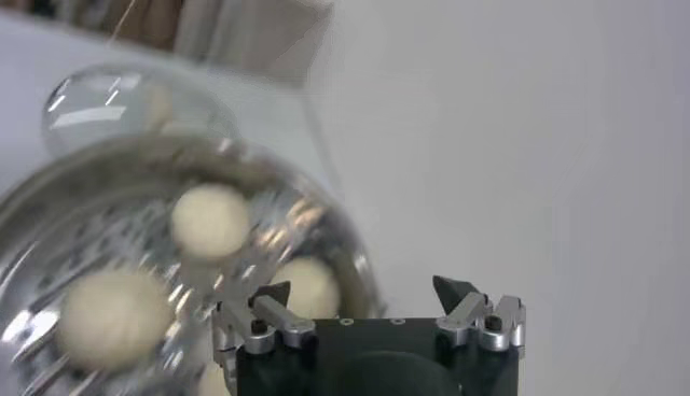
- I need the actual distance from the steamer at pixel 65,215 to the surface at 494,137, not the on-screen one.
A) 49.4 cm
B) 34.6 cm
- A)
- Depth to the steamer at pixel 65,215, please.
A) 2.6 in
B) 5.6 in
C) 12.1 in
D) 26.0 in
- C)
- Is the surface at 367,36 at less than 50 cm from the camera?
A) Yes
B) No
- B)
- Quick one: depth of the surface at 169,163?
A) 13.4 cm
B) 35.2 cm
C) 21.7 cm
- B)
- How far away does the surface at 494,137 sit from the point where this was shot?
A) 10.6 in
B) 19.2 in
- B)
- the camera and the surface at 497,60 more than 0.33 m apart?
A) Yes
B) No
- A)
